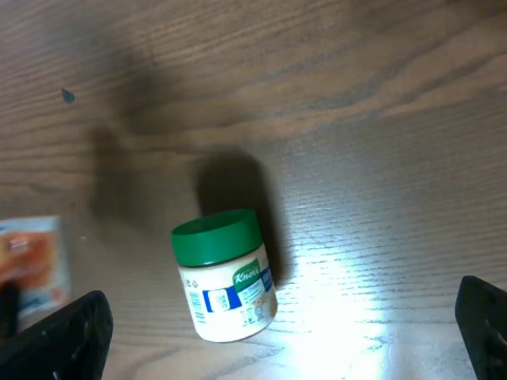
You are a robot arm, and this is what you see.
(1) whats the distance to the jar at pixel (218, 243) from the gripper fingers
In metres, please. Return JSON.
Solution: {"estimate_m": 0.141}
